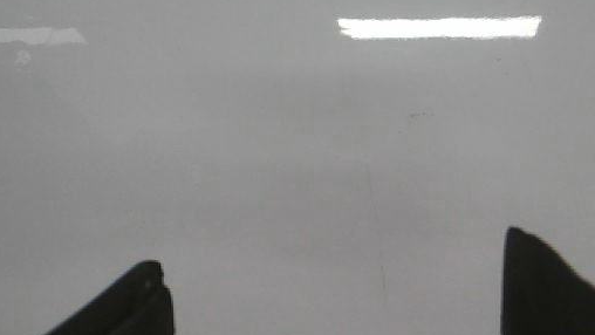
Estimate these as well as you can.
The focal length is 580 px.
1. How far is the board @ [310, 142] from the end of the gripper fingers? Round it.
22 cm
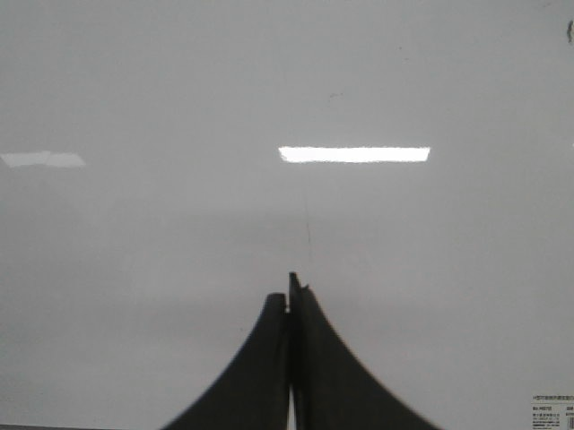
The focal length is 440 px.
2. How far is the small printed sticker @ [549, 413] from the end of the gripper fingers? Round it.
30 cm
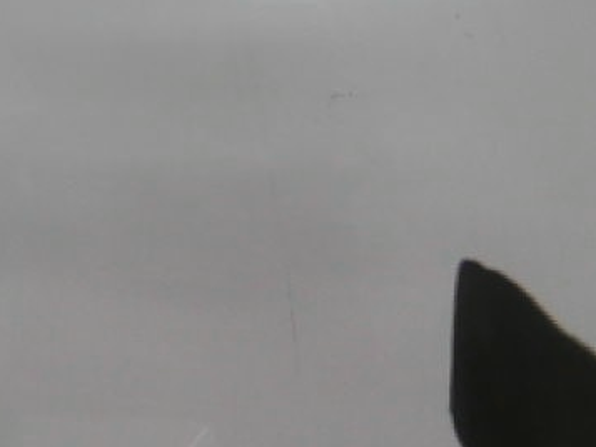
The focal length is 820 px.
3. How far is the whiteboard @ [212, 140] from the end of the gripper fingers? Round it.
22 cm
